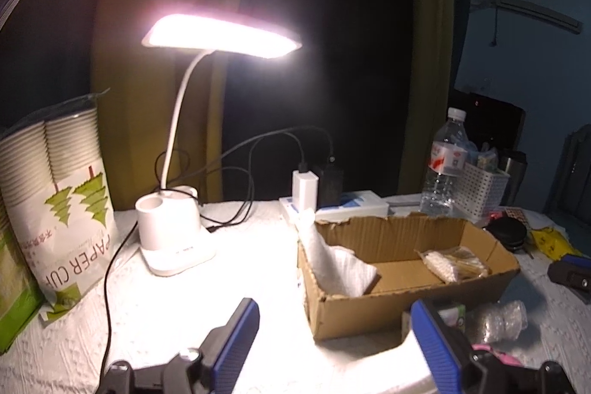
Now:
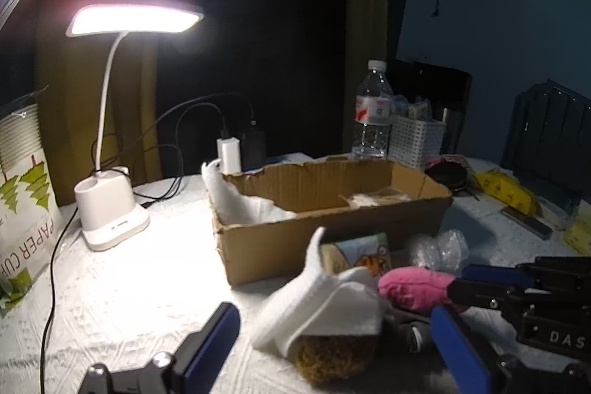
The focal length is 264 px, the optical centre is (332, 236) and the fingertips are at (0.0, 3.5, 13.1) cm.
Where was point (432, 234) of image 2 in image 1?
[499, 304]
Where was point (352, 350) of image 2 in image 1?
out of view
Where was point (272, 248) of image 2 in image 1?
[366, 315]
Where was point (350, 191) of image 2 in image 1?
[425, 247]
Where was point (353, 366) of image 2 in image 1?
out of view
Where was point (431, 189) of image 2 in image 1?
[501, 257]
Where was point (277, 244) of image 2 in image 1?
[372, 312]
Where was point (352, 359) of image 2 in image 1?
out of view
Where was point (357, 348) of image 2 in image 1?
out of view
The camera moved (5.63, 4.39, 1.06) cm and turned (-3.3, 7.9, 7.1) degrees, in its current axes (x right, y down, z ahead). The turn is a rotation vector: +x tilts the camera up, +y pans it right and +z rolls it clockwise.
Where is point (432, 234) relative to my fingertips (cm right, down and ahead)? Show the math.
Same point in image 1: (499, 304)
Lens distortion: too large to triangulate
Estimated depth ≈ 31.8 cm
Right of the camera ≈ 12.6 cm
Down from the camera ≈ -0.2 cm
Offset = (right, down, depth) - fingertips = (12.6, -0.2, 31.8) - (0.0, 3.5, 13.1) = (12.6, -3.7, 18.7) cm
Would the fingertips close on that exact spot? no
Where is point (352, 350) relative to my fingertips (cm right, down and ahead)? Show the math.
Same point in image 1: out of view, so can't triangulate
Estimated depth ≈ 15.3 cm
Right of the camera ≈ 1.2 cm
Down from the camera ≈ 7.1 cm
Offset = (right, down, depth) - fingertips = (1.2, 7.1, 15.3) - (0.0, 3.5, 13.1) = (1.2, 3.6, 2.2) cm
Would the fingertips close on that exact spot? no
